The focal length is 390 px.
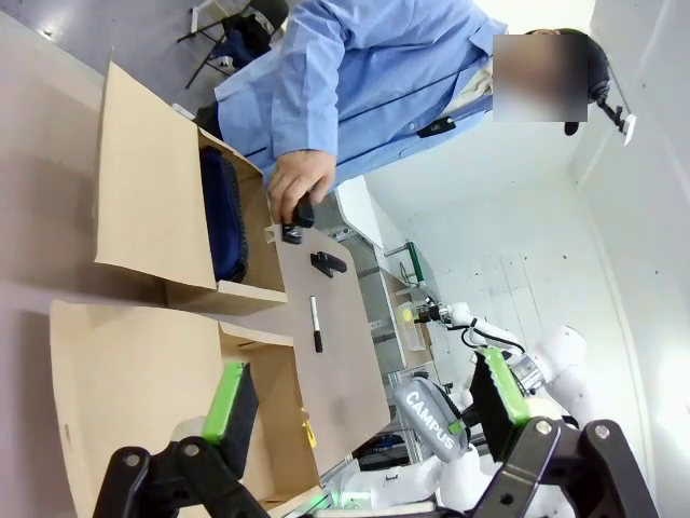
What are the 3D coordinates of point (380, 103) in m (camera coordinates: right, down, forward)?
(0.069, -0.317, 0.723)

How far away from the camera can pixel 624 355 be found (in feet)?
8.795

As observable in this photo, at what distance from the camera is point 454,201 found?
3518 millimetres

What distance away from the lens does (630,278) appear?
8.549 ft

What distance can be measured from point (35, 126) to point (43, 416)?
1.001 feet

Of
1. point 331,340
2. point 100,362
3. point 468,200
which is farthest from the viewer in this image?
point 468,200

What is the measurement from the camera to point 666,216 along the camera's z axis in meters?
1.938

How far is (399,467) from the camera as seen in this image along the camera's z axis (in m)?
0.999

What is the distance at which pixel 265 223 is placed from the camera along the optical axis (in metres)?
0.650

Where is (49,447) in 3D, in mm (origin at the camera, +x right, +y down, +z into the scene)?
(-264, 163, 249)

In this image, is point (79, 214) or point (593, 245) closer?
point (79, 214)

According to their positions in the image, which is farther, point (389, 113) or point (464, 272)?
point (464, 272)

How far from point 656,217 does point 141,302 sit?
9.615ft

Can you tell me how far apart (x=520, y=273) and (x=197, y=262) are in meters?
3.284

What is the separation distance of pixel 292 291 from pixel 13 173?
2.002 ft

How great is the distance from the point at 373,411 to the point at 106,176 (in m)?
0.958

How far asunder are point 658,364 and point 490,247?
1835 millimetres

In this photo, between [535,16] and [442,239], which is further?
[442,239]

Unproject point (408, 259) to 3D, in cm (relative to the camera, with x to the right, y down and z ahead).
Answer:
(40.4, -3.3, 247.6)

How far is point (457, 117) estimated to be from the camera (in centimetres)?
75.0

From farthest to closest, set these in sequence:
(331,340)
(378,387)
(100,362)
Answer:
(378,387)
(331,340)
(100,362)

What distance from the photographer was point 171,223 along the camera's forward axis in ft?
1.304

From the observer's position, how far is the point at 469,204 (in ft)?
11.670
